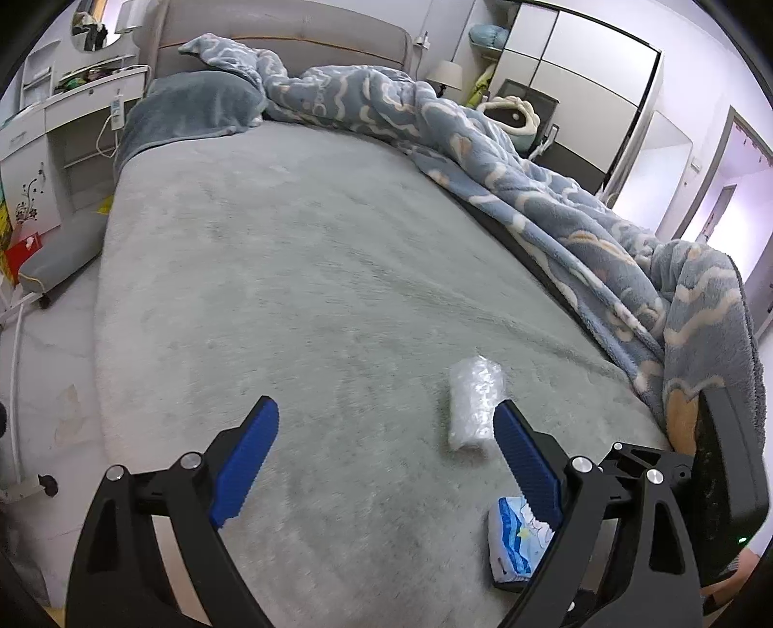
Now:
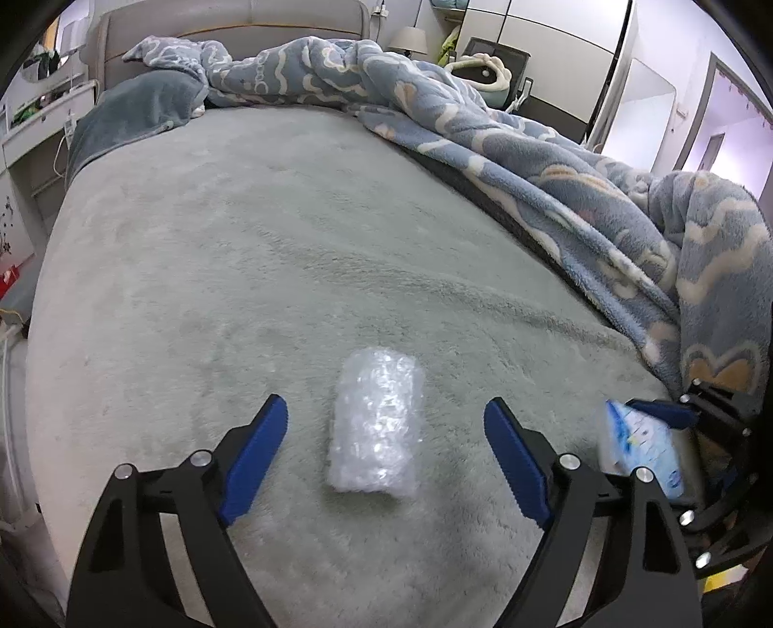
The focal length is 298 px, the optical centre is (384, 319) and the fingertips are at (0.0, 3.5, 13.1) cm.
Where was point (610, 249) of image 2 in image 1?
[616, 303]
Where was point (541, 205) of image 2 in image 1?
[567, 263]
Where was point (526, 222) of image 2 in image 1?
[553, 276]
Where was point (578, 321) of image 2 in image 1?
[588, 355]
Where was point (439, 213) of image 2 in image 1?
[490, 261]
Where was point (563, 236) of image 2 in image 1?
[581, 290]
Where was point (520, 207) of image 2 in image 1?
[550, 263]
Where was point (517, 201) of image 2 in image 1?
[548, 258]
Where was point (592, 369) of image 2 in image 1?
[596, 390]
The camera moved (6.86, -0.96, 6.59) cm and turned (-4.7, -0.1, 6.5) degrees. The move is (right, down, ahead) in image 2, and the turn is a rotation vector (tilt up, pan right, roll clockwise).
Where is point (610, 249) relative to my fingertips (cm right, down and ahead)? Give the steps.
In image 1: (616, 303)
Lens distortion: too large to triangulate
Depth ≈ 21.9 cm
Right of the camera ≈ 21.7 cm
Down from the camera ≈ -6.7 cm
From the fingertips = (right, down, depth) - fingertips = (21.7, -6.7, 21.9) - (0.0, 3.5, 13.1) = (21.7, -10.2, 8.8) cm
Between the fingers? no
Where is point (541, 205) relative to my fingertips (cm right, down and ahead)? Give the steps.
In image 1: (567, 263)
Lens distortion: too large to triangulate
Depth ≈ 26.0 cm
Right of the camera ≈ 16.2 cm
Down from the camera ≈ -11.9 cm
From the fingertips = (right, down, depth) - fingertips = (16.2, -11.9, 26.0) - (0.0, 3.5, 13.1) = (16.2, -15.4, 12.9) cm
Between the fingers? no
